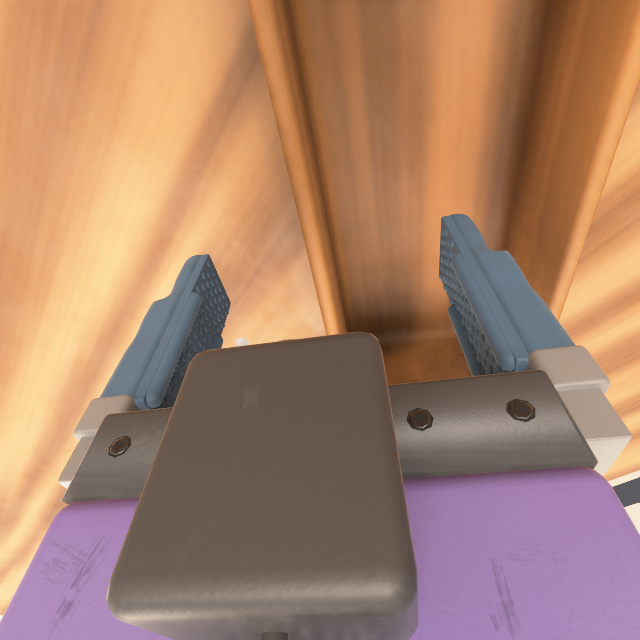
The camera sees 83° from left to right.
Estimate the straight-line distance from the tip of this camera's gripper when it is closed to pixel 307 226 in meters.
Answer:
0.044

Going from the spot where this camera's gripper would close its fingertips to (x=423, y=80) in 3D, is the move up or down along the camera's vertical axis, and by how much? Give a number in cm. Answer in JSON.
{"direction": "up", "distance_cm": 6.1}

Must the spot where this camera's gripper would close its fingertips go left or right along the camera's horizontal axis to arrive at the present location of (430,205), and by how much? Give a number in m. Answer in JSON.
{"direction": "right", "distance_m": 0.046}

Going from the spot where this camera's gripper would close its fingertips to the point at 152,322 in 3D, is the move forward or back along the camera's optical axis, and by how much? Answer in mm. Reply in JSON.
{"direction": "back", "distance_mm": 34}

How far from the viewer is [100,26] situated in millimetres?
125

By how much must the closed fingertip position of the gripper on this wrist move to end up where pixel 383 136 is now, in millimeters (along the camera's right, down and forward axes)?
(22, -48, -14)

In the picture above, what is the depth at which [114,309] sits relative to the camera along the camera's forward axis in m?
0.209

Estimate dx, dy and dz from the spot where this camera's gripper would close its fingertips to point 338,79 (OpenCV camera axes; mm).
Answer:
(4, -62, -26)

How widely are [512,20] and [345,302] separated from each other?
0.125 meters

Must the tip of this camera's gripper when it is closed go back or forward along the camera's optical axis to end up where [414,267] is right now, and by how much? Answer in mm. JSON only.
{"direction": "forward", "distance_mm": 26}

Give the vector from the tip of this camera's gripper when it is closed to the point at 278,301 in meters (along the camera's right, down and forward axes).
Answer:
(-0.026, 0.014, 0.048)

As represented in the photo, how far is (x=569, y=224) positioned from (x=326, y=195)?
88 mm

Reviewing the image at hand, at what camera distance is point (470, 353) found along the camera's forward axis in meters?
0.118

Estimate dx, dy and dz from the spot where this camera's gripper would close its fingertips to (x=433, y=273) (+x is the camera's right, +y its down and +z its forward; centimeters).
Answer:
(5.5, 0.1, 2.8)

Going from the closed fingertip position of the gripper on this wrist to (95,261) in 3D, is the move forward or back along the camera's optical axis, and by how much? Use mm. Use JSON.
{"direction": "forward", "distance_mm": 32}

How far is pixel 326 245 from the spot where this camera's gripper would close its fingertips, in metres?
0.026

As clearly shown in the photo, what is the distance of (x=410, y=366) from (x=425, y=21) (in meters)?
0.147

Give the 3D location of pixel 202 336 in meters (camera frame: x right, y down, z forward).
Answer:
(-0.044, 0.006, 0.137)

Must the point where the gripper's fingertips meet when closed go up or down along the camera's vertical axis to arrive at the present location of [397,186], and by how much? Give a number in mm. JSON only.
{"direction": "up", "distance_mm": 33}

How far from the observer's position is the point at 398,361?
0.202m
